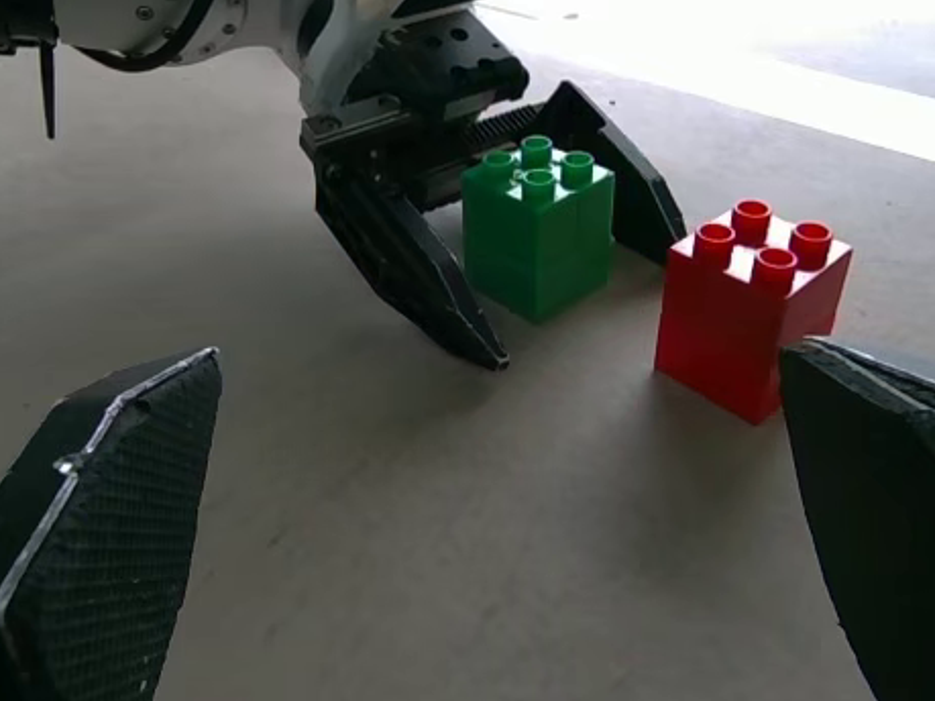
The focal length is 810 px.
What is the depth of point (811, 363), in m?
0.09
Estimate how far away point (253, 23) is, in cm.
28.8
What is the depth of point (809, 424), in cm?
9.1
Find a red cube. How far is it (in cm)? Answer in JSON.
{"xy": [750, 308], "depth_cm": 17.8}
